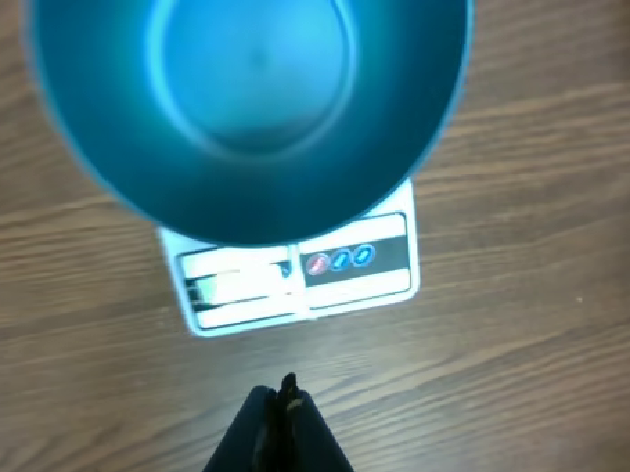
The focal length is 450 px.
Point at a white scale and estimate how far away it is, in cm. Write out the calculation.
Position in the image: (298, 277)
Edges: (176, 285), (415, 238)
Size in the image = √((415 - 176)² + (285 - 238)²) = 244 px
Actual size ≈ 15.1 cm
Distance = focal length · actual size / size in the image = 450 · 15.1 / 244 = 27.8 cm
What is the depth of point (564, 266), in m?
0.305
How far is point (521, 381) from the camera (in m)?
0.328
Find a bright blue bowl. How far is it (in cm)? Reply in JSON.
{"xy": [249, 112], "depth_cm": 24.2}
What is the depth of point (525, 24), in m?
0.264
